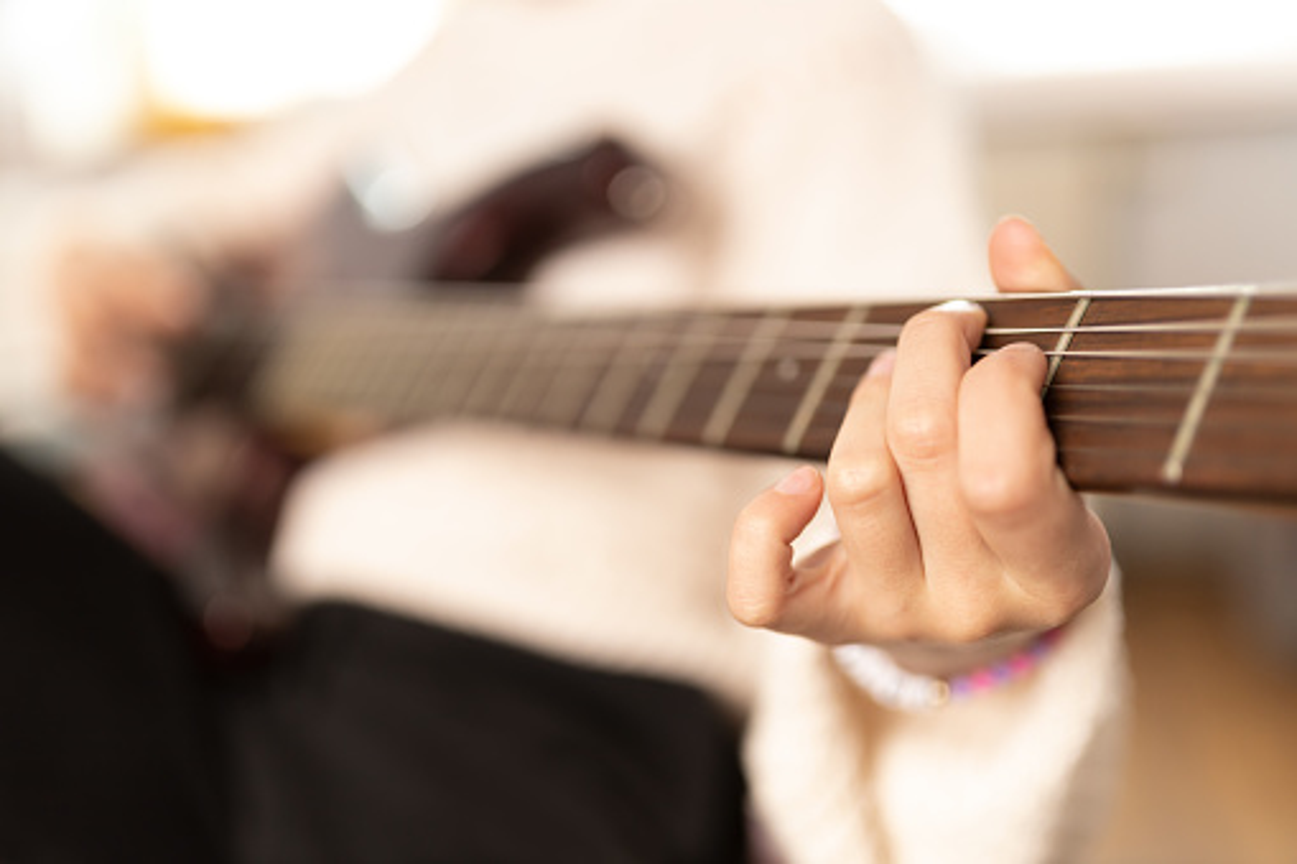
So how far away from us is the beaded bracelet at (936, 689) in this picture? 20.0 inches
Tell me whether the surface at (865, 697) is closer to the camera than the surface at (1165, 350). no
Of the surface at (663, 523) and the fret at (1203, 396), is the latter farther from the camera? no
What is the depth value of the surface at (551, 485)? 29.6 inches
